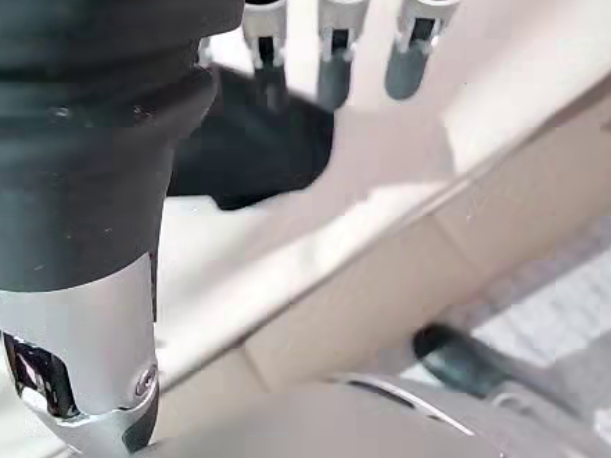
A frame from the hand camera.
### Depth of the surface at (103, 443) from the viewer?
About 9.8cm

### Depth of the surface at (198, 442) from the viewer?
About 8.8cm

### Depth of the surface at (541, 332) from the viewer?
About 62.1cm

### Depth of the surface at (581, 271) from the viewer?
About 62.2cm

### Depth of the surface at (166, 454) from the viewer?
About 8.5cm

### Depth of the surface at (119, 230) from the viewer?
About 6.8cm

